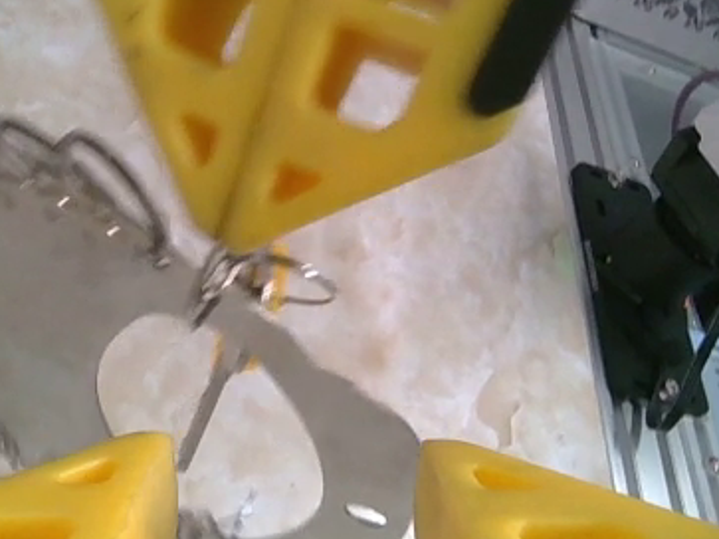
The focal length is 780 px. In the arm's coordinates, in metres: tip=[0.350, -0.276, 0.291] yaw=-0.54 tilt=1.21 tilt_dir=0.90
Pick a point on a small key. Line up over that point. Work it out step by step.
Small key: at (222, 363)
Going straight down, the gripper lands: below the picture
Gap right in the picture ≈ 0.055 m
Gap up in the picture ≈ 0.167 m
Picture right, in the arm's axes = (cos(yaw), sin(yaw)) = (cos(-0.54), sin(-0.54)) = (0.858, -0.514)
Picture up, in the arm's axes = (-sin(yaw), cos(yaw)) = (0.514, 0.858)
Move = gap right × picture right + gap up × picture up = 0.055 × (0.858, -0.514) + 0.167 × (0.514, 0.858) = (0.133, 0.115) m
Goal = tip + move = (0.350, -0.276) + (0.133, 0.115) = (0.483, -0.161) m
Length of the move = √(0.133² + 0.115²) = 0.176 m
Already lined up (within 0.02 m)? 0.176 ≥ 0.02, so no
